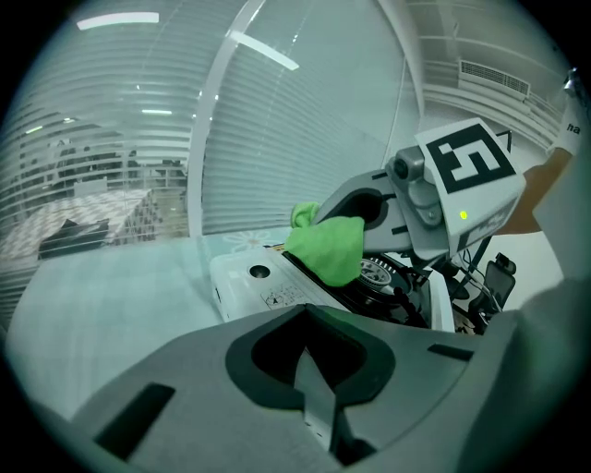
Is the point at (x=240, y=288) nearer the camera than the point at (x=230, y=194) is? yes
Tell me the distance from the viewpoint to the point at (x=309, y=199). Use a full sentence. The camera depth at the point at (x=309, y=199) is 58.4 cm.
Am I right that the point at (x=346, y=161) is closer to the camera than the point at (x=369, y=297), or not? no
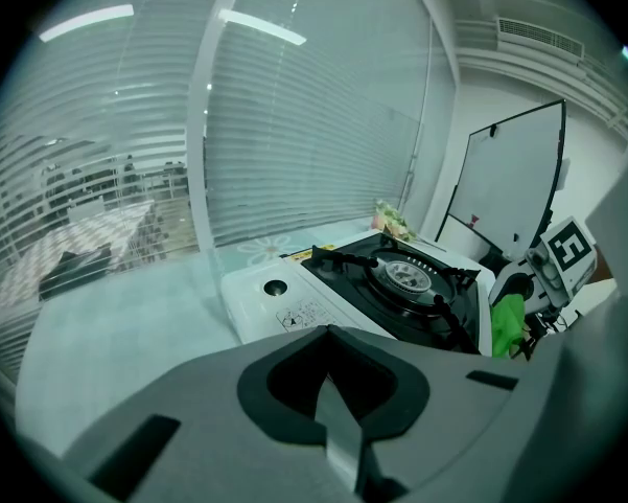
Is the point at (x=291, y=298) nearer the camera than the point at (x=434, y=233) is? yes
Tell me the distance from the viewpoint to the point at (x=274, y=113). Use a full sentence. The camera depth at the point at (x=274, y=113) is 30.3 cm.
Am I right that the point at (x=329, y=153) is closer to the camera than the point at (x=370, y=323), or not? no
